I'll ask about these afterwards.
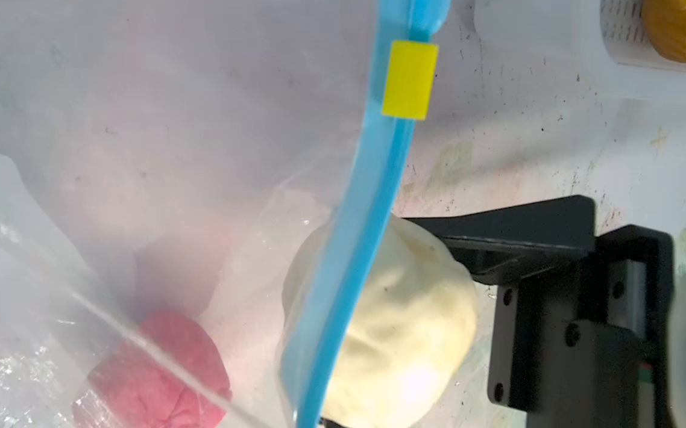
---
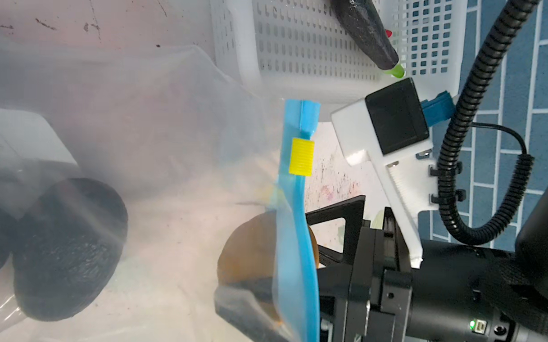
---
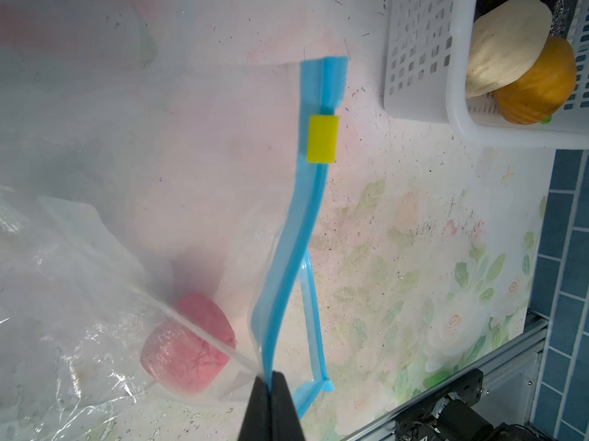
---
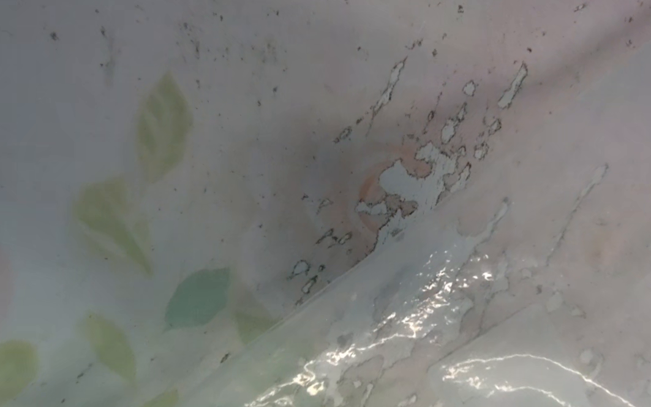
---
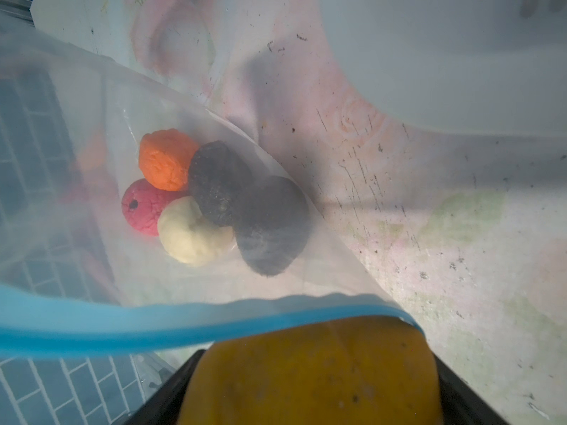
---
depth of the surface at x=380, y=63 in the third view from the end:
28.1 centimeters
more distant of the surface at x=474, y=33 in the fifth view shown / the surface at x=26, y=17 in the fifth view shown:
The surface at x=26, y=17 in the fifth view shown
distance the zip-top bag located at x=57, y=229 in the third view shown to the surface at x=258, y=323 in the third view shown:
18.7 centimeters
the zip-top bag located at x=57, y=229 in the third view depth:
17.4 centimeters
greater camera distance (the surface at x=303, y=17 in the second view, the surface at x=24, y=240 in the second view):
The surface at x=303, y=17 in the second view
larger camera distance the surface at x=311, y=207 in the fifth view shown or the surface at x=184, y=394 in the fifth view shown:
The surface at x=311, y=207 in the fifth view shown
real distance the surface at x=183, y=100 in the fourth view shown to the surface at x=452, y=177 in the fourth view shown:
9.3 centimeters
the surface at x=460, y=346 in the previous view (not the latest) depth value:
14.5 centimeters
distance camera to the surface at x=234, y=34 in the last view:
21.9 centimeters
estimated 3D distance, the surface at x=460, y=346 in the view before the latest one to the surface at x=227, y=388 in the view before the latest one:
8.6 centimeters
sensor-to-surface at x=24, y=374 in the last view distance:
57.6 centimeters
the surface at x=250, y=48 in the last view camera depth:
21.1 centimeters
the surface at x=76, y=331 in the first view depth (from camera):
20.6 centimeters
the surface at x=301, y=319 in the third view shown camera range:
28.9 centimeters
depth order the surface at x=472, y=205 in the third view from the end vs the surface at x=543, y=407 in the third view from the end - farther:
The surface at x=543, y=407 in the third view from the end
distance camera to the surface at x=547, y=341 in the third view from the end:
57.8 centimeters
